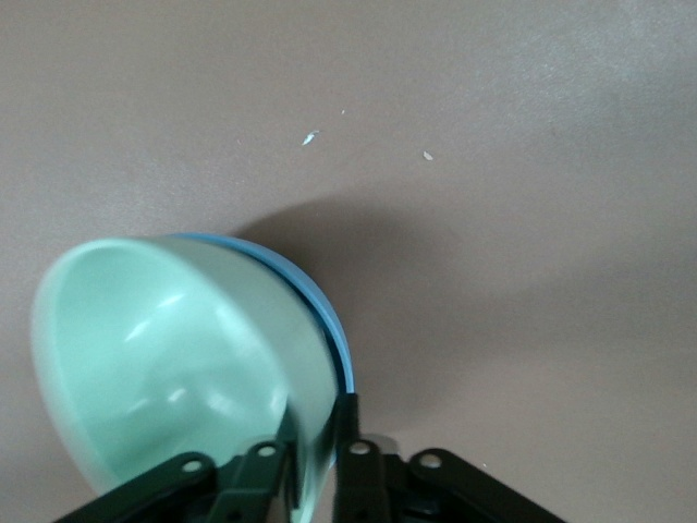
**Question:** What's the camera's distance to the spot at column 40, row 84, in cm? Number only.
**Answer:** 22.1

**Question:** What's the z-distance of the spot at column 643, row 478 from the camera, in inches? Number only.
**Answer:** 8.6

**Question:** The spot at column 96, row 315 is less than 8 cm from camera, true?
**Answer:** no

